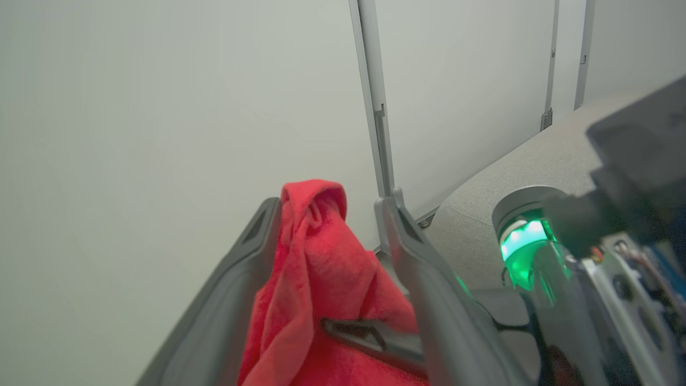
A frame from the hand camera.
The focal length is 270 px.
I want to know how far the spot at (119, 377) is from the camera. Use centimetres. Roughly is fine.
around 52 cm
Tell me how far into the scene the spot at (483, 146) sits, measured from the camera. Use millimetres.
around 1120 mm
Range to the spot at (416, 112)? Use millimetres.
around 822 mm
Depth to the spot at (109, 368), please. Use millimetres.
around 500 mm
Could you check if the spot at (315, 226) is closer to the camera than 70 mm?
no
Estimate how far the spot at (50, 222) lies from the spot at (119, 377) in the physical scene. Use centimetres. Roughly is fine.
around 35 cm
